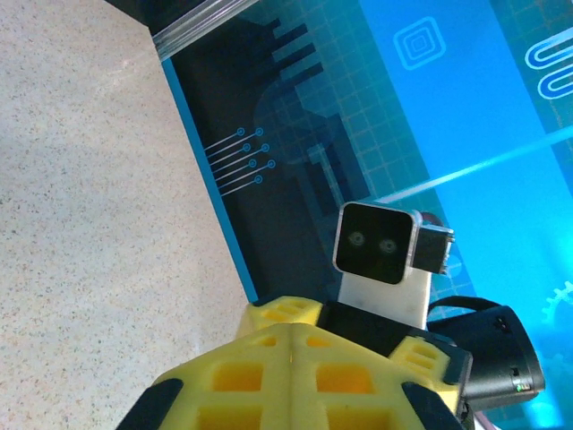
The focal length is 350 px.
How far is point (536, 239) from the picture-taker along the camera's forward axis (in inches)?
23.21

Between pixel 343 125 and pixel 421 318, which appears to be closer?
pixel 421 318

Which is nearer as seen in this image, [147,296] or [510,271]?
[147,296]

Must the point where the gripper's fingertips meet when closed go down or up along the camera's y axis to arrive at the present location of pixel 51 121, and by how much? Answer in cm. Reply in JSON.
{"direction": "up", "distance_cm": 15.0}

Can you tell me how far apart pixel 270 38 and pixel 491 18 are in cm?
40.5

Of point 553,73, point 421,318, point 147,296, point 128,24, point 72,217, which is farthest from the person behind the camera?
point 128,24

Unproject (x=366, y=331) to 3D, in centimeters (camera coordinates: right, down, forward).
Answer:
(4.2, 6.2, 18.3)

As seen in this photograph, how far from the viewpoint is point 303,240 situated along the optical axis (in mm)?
722

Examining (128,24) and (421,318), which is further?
(128,24)

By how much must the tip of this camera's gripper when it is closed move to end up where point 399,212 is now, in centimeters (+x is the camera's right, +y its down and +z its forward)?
(5.9, -3.5, 9.3)

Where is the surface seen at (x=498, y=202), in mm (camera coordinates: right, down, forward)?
(371, -20, 605)

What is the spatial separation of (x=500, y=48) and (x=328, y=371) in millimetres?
705

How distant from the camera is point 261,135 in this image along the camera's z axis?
0.737m

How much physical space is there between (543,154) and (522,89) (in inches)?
4.56

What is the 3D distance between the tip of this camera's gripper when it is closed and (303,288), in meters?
0.646

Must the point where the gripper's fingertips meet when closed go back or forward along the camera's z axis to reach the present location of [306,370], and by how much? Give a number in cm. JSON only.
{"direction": "back", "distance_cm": 2.7}

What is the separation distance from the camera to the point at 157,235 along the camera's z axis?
20.81 inches

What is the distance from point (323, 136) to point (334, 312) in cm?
54.5

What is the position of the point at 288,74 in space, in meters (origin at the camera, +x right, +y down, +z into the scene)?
(0.005, -0.286, 0.711)

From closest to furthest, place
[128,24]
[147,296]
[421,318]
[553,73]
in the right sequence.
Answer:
[421,318], [147,296], [553,73], [128,24]

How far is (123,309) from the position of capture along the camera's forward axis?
1.390 feet

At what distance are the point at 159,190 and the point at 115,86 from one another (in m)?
0.183

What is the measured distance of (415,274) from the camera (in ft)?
0.617

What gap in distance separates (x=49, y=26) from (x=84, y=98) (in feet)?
0.348

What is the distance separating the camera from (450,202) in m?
0.629

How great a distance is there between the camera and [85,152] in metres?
0.459

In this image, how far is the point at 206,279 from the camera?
1.967 feet
